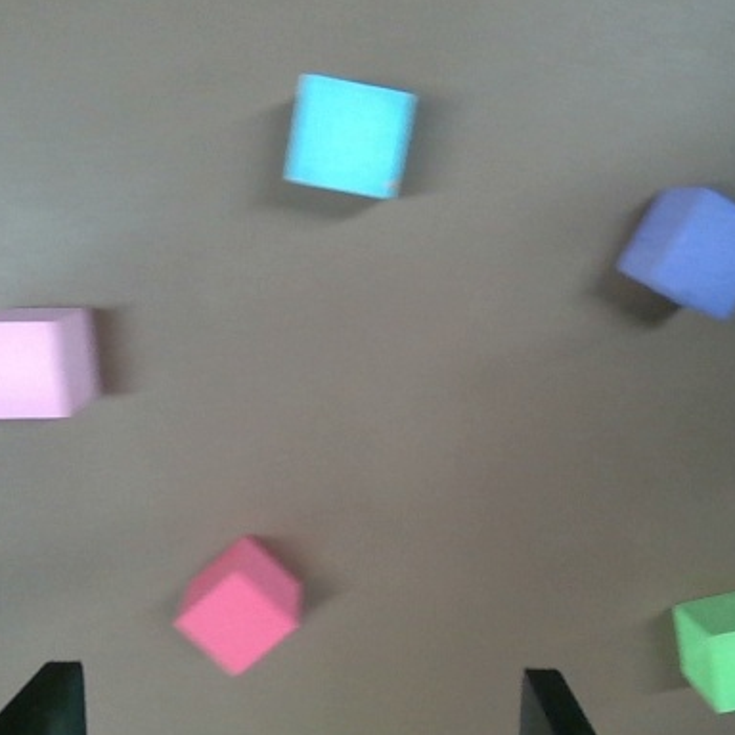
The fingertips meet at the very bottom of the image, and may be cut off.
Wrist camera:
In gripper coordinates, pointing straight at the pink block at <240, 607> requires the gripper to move down.
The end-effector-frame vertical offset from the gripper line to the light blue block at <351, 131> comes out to 0.21 m up.
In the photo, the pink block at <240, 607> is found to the left of the gripper.
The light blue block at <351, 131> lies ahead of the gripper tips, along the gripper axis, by 0.28 m.
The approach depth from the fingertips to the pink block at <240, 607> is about 0.34 m.
